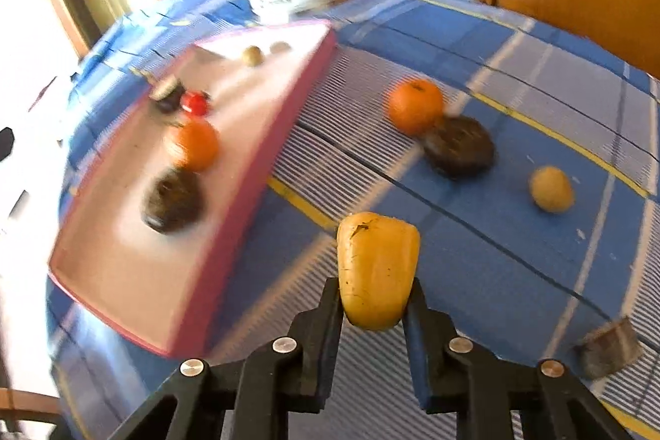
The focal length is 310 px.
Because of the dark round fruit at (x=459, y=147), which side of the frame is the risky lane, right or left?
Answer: right
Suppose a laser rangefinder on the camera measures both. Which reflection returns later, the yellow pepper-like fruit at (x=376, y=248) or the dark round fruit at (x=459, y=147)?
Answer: the dark round fruit
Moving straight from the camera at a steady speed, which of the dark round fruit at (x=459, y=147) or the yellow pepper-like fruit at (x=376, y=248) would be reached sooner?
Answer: the yellow pepper-like fruit
